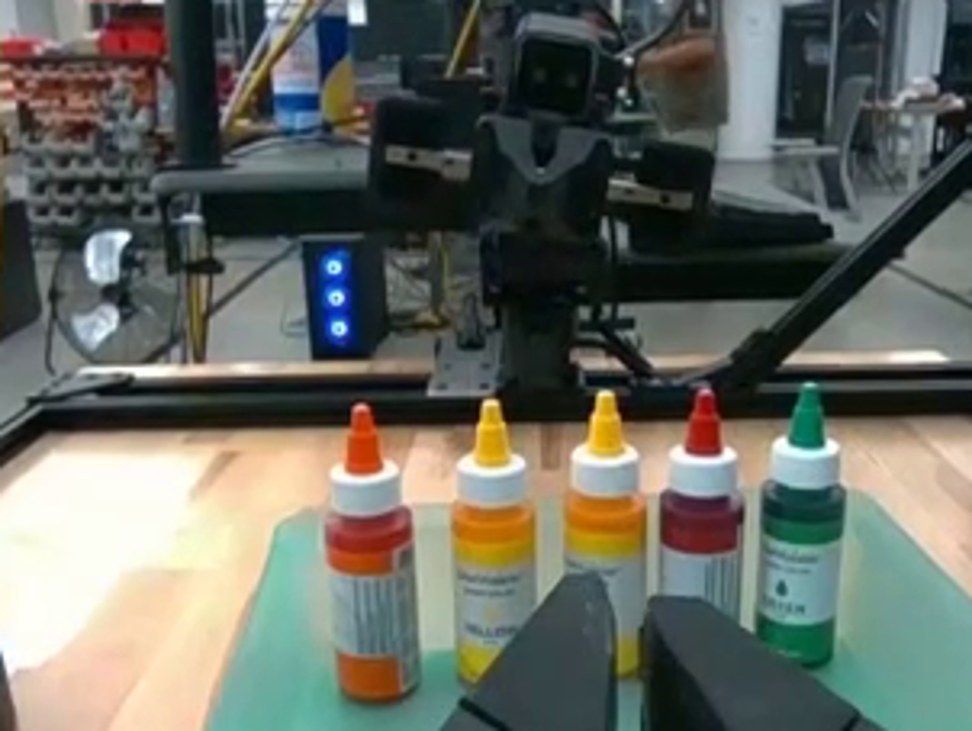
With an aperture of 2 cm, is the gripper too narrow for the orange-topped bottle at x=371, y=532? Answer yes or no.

Yes.

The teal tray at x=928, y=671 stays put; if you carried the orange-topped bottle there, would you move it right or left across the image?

Right.

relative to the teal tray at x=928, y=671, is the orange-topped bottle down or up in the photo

Up.

